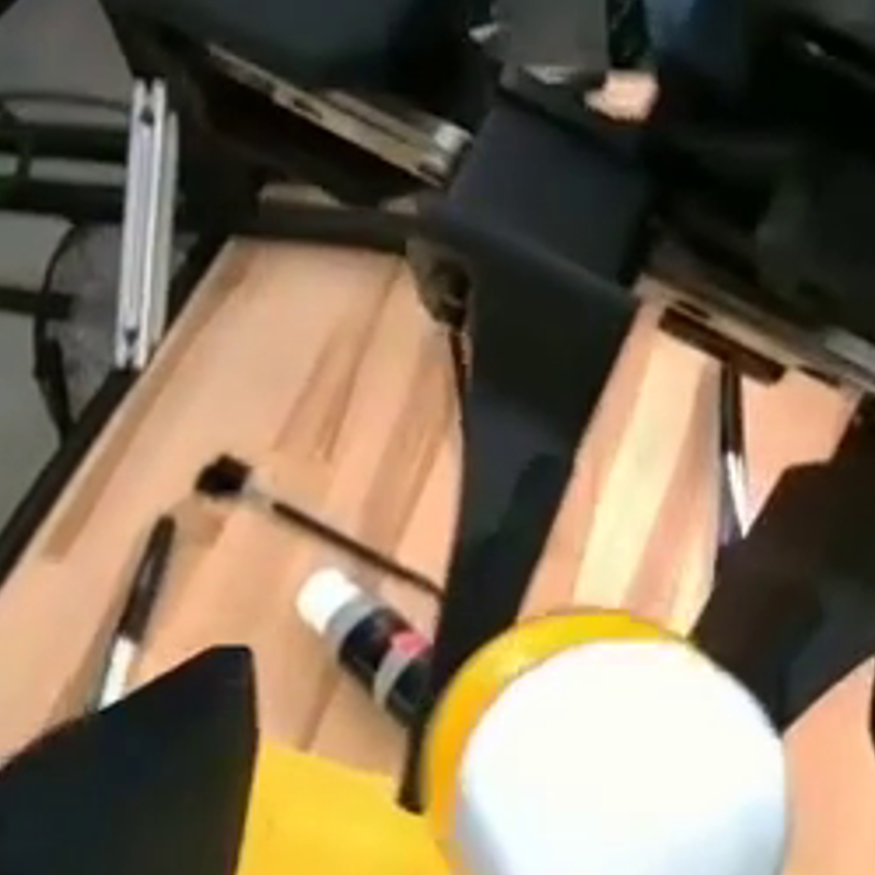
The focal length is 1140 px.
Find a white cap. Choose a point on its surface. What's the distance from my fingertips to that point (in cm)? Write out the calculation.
Where the fingertips would meet: pixel (595, 703), depth ≈ 10.9 cm
White cap: pixel (624, 810), depth ≈ 8.8 cm
Forward = object depth − fingertip depth = 8.8 − 10.9 = -2.1 cm
Right of the fingertips ≈ 0.0 cm
Down from the fingertips ≈ 0.5 cm
Distance = √(forward² + right² + down²) = √((-2.1)² + 0.0² + 0.5²) = 2.2 cm
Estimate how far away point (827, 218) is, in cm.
12.8
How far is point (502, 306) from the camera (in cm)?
13.5
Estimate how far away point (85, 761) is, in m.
0.079
